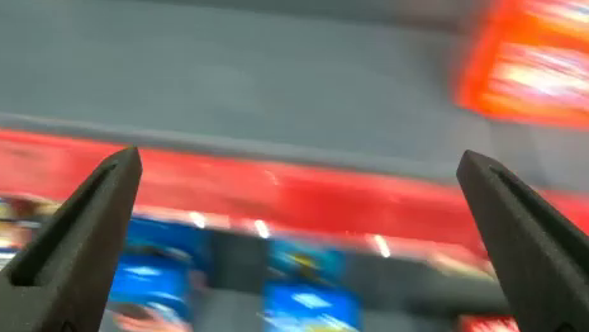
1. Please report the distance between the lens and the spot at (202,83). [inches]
9.8
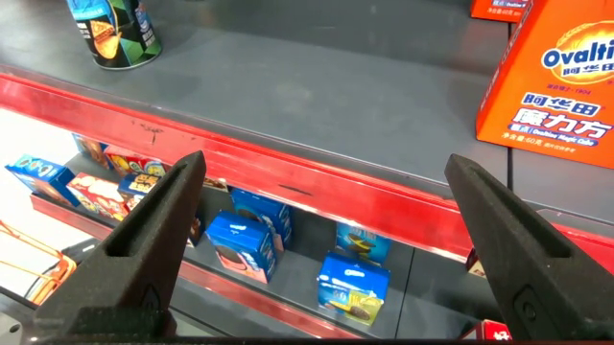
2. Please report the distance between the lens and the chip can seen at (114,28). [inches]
10.8
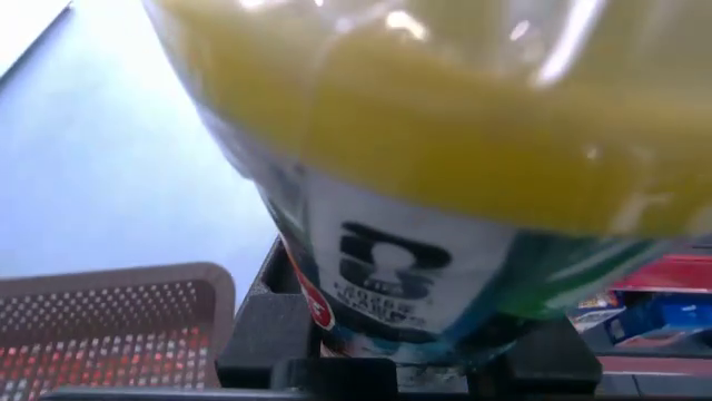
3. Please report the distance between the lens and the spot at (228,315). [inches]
12.8
